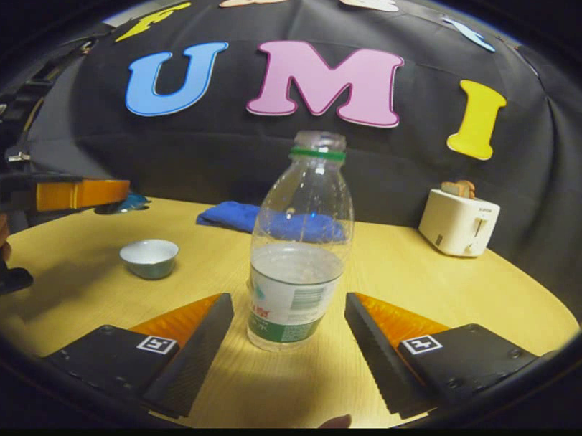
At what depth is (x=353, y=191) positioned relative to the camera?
60.6cm

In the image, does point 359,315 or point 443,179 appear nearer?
point 359,315

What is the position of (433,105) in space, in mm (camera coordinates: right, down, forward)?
(413, -376, 422)

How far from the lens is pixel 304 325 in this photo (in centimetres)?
15.0

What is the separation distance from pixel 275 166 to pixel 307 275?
499mm

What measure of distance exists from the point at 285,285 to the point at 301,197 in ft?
0.207

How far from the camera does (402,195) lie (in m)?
0.592

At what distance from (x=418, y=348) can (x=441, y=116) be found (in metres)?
0.677

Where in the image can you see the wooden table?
(403, 267)

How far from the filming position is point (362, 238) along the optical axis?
52.4cm

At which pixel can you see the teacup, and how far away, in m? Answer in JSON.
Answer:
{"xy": [149, 257], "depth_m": 0.295}

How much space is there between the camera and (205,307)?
0.115 meters

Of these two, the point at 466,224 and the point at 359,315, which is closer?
the point at 359,315

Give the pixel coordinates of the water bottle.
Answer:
(298, 252)

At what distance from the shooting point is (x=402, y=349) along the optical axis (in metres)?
0.065

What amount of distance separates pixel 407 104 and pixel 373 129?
0.147 m

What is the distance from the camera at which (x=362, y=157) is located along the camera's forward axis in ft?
1.812

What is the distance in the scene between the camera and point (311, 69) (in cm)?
42.4

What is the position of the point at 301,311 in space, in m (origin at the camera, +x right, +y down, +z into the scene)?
(0.007, 0.074, 0.140)

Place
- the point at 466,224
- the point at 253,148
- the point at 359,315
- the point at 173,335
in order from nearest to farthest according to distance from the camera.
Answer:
the point at 173,335
the point at 359,315
the point at 466,224
the point at 253,148
